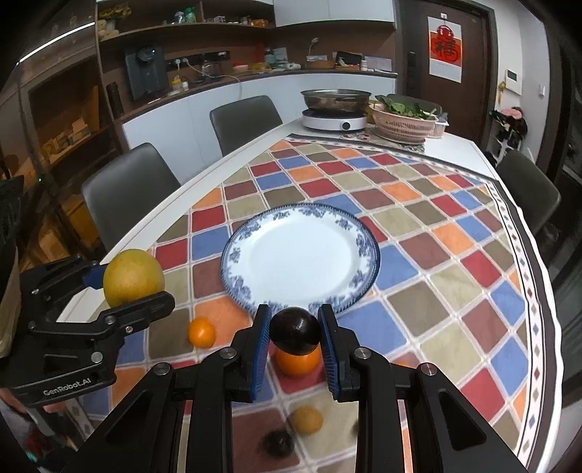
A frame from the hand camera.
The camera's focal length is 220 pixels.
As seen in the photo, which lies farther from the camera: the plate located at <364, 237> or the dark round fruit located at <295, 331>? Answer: plate
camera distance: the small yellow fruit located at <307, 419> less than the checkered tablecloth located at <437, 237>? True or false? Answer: true
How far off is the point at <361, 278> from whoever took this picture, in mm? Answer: 264
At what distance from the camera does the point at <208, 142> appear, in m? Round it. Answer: 1.09
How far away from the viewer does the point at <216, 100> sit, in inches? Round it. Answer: 40
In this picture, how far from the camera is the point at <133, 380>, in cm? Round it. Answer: 19
